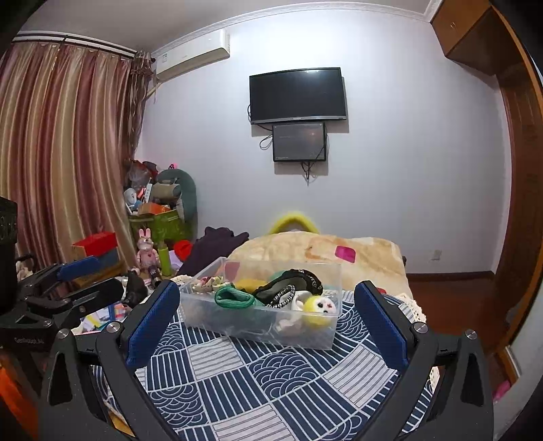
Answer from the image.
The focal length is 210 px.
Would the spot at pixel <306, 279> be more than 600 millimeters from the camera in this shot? No.
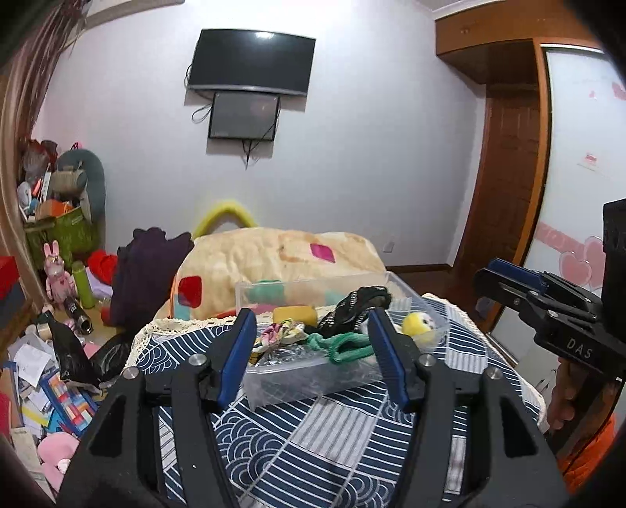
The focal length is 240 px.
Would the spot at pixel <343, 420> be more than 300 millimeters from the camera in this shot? No.
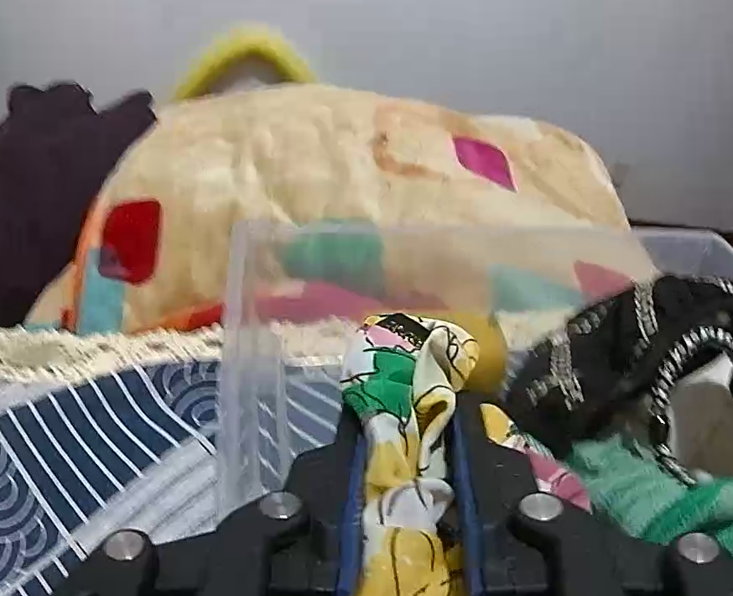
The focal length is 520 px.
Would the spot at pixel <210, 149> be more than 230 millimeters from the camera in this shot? Yes.
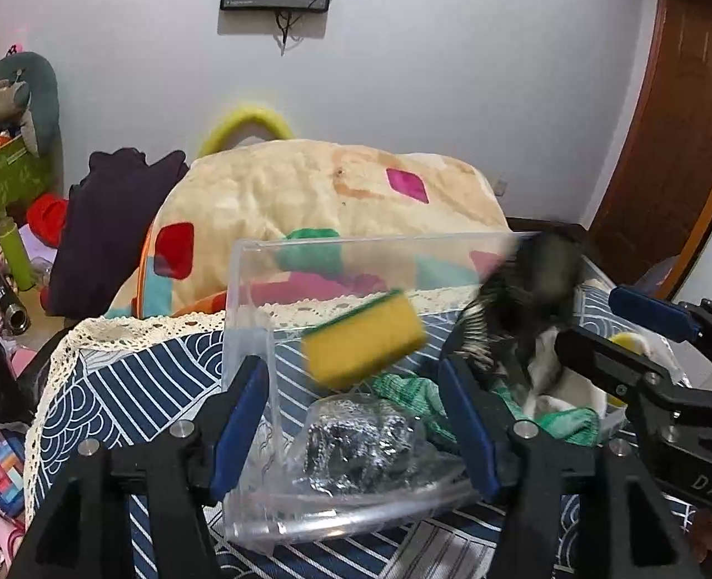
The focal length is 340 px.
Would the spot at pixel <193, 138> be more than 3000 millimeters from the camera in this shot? No.
